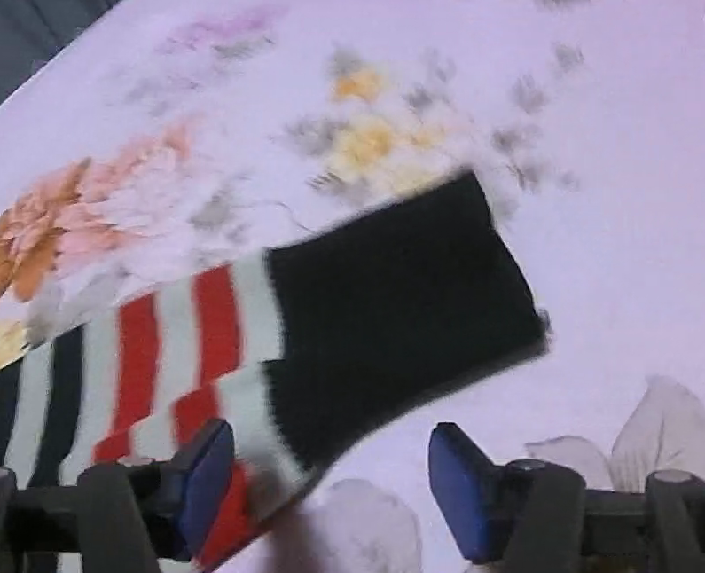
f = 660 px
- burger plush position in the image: burger plush not found
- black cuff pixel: (x=401, y=290)
